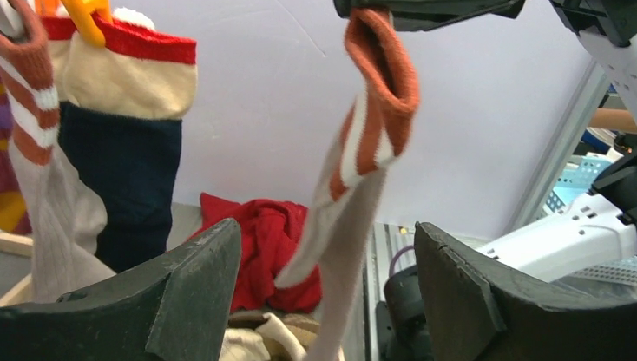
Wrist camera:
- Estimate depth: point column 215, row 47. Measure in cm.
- 60.8 cm
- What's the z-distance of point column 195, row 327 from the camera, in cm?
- 9.9 cm
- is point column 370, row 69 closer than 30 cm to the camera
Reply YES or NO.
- YES
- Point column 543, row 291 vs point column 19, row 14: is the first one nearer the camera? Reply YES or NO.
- YES
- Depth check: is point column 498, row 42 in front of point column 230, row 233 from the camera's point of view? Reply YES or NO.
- NO
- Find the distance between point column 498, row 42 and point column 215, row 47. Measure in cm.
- 44.7 cm
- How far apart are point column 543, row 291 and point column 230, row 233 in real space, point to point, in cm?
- 9.6 cm
